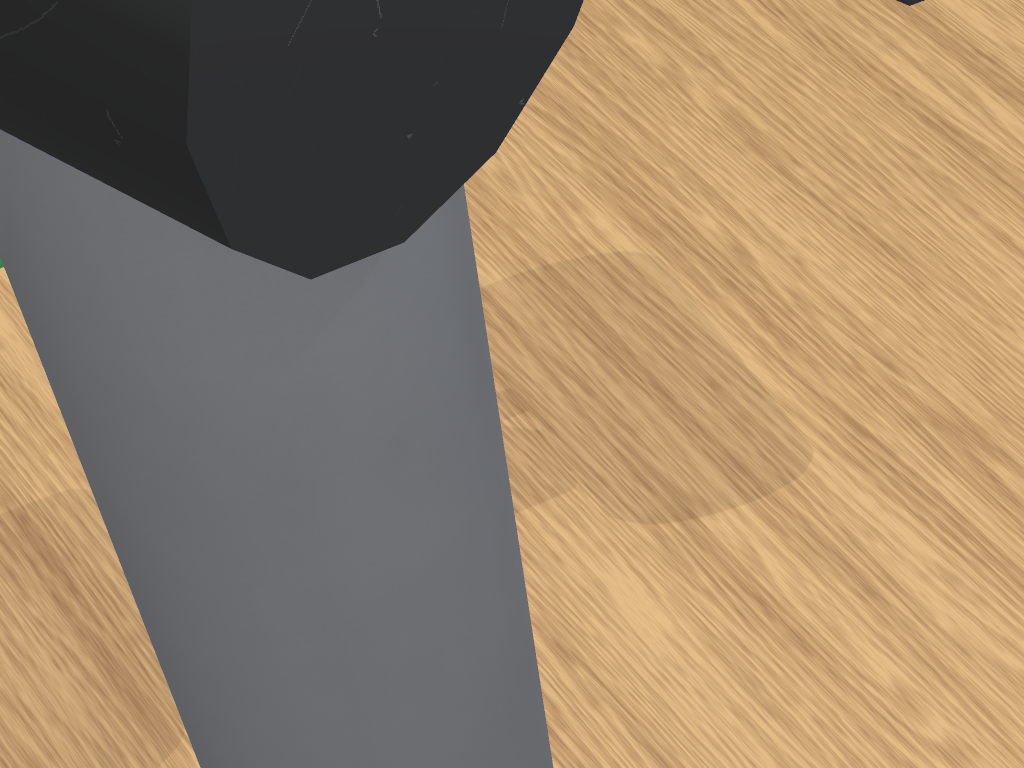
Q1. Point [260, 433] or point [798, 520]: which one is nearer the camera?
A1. Point [260, 433] and point [798, 520] differ in depth, and the closer of them is point [260, 433].

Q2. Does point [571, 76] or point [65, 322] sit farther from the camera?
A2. For point [571, 76] versus point [65, 322], the deeper object is point [571, 76].

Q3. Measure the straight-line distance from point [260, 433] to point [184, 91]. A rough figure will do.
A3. Measured in 3D, the distance from point [260, 433] to point [184, 91] is 123 mm.

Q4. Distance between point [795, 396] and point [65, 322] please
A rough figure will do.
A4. The estimated distance from point [65, 322] to point [795, 396] is 739 mm.

